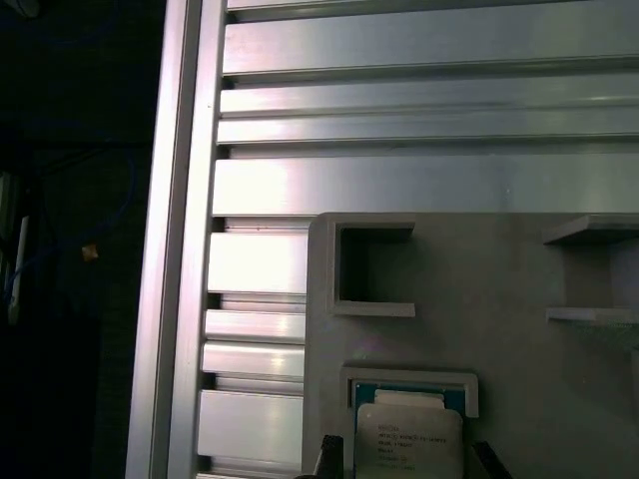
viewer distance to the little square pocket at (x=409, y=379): 6.7 inches
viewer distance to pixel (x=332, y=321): 7.3 inches
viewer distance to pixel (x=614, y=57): 7.4 inches
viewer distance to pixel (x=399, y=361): 7.1 inches
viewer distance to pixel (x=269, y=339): 7.6 inches
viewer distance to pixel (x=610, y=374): 6.6 inches
